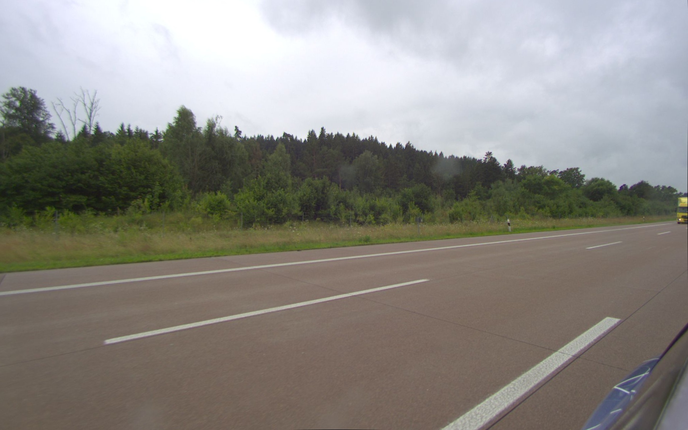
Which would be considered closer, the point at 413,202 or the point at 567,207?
the point at 413,202

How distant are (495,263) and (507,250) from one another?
13.5 ft

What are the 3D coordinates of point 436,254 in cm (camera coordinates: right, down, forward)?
(345, 148, 1265)

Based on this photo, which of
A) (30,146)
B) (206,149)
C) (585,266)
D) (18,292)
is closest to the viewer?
(18,292)

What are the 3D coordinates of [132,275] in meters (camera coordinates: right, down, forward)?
(-4.62, 1.40, 7.96)

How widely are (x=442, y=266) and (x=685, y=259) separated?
8.45 meters

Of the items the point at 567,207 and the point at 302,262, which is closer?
the point at 302,262

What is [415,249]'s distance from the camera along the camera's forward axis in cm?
1412

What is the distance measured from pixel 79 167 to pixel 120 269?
1059 inches

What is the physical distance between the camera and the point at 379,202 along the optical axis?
138 feet

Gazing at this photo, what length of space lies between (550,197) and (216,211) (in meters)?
68.7

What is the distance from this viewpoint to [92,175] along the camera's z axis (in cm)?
2978

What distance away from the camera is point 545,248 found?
14755mm

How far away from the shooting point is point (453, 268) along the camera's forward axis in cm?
947

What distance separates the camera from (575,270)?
9.26 meters

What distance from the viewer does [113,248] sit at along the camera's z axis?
13.7m

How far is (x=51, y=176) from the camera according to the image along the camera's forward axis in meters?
28.4

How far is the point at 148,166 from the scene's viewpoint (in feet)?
106

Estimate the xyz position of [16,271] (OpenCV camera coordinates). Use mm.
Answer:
(-7674, 1383, 8452)

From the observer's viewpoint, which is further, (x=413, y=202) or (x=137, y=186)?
(x=413, y=202)

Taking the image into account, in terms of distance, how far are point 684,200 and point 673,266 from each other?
65.3 m

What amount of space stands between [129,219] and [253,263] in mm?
21342

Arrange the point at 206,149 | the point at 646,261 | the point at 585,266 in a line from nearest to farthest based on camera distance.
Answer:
the point at 585,266, the point at 646,261, the point at 206,149
